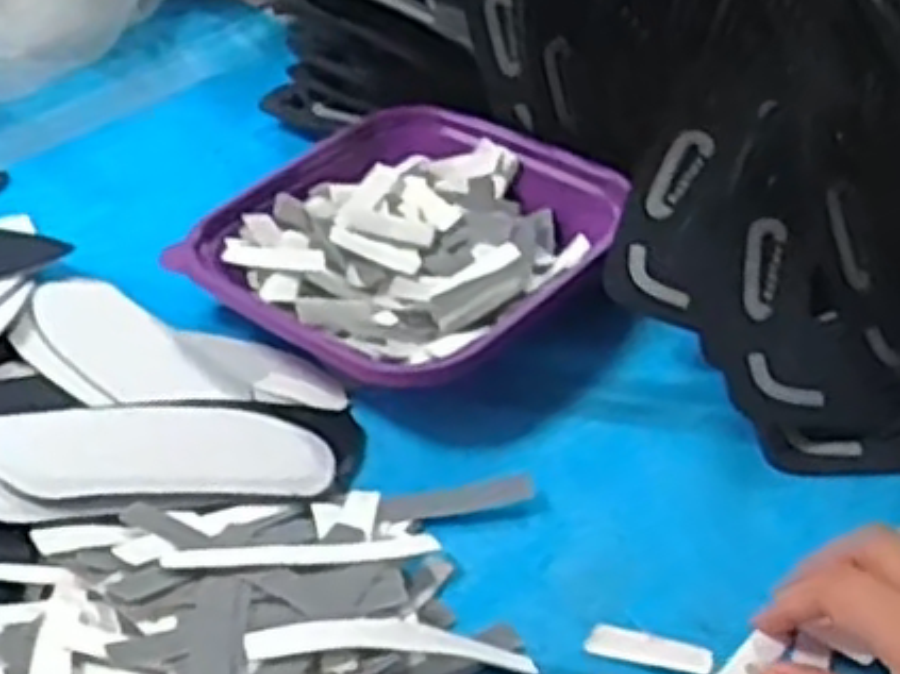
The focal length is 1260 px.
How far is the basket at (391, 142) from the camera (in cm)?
64.4
